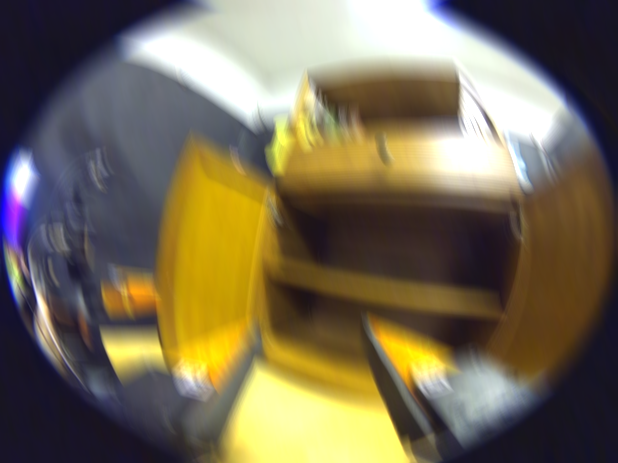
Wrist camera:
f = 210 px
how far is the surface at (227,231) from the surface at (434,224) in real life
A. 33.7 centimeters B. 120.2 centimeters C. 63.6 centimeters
C
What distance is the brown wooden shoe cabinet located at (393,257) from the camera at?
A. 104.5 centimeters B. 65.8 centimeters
B
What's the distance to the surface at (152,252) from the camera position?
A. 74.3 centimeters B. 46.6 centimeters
A
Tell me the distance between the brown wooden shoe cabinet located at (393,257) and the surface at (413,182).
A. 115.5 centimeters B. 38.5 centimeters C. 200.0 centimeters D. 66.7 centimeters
B
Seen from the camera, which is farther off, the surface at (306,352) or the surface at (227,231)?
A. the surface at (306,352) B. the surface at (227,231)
A
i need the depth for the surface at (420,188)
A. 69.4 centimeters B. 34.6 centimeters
B
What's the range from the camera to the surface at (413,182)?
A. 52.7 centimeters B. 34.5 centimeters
B
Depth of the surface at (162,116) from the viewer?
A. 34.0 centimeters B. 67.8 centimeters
B
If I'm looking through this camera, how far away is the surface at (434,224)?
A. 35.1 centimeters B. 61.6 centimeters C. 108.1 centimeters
B
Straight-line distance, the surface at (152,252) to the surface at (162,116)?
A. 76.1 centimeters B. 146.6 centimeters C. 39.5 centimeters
A
